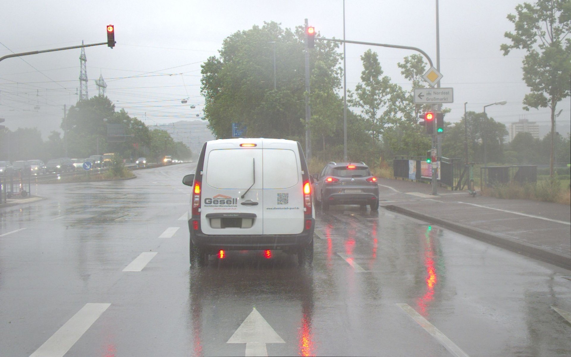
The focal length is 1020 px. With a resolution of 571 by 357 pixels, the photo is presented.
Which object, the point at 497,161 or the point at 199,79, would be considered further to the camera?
the point at 497,161

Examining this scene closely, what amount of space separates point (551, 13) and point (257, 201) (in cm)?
2249

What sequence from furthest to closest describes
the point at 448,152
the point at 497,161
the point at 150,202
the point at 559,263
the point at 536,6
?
the point at 448,152, the point at 497,161, the point at 536,6, the point at 559,263, the point at 150,202

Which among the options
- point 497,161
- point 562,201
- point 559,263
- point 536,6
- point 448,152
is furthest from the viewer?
point 448,152

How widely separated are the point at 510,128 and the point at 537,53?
19.8 feet

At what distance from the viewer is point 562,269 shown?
1391cm

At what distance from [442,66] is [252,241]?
89.3 ft

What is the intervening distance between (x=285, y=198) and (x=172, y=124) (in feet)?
5.92

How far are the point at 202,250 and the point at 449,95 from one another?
27.1 meters

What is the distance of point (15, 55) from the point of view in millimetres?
39008

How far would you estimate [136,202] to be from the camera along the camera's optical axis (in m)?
13.6

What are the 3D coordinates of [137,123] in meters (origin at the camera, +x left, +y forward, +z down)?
(1.94, 13.54, -0.68)

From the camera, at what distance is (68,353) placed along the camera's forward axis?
7980 mm

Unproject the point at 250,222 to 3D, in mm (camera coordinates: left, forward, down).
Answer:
(439, 13620, 634)

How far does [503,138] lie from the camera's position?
39.1 metres

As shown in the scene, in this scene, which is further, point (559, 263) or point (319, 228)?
point (559, 263)

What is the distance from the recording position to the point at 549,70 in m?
33.4

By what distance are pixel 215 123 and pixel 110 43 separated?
26.4 meters

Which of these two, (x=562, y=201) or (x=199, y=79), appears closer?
(x=199, y=79)

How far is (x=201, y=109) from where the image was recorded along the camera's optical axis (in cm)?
1364

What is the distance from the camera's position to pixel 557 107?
3305 cm

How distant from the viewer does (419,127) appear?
57.0 m

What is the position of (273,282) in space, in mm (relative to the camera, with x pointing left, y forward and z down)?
(140, 13647, 1427)
